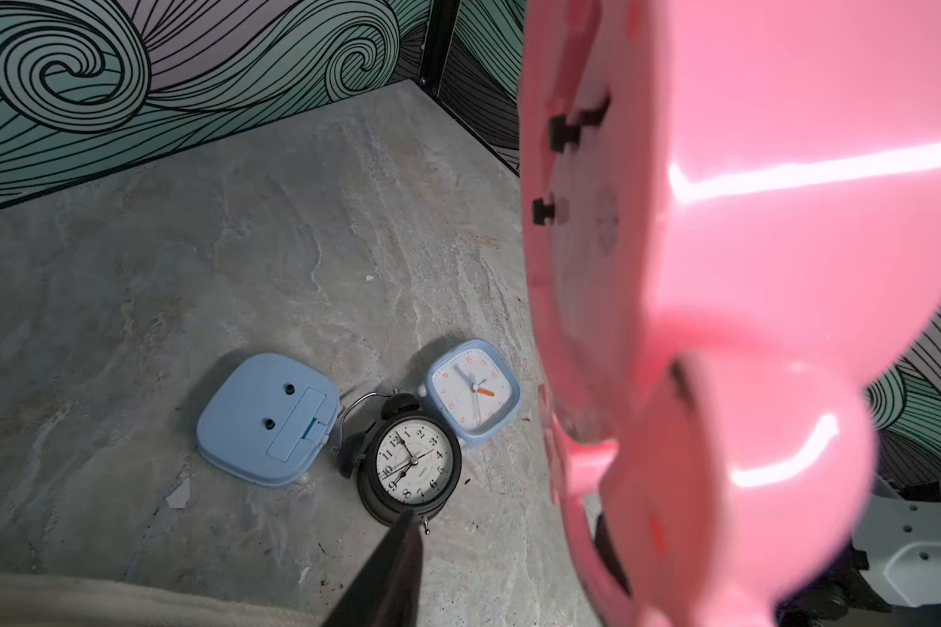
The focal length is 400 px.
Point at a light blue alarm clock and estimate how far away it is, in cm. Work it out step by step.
Pixel: (473, 392)
Edges: (444, 354), (504, 425)
Size in pixels = sqrt((504 - 444)^2 + (425 - 354)^2) = 93 px
Physical size ≈ 9.4 cm
Distance from the camera = focal length * physical size / size in pixels = 400 * 9.4 / 93 = 40.4 cm
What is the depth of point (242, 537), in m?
0.313
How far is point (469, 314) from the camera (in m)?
0.494
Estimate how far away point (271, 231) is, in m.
0.455
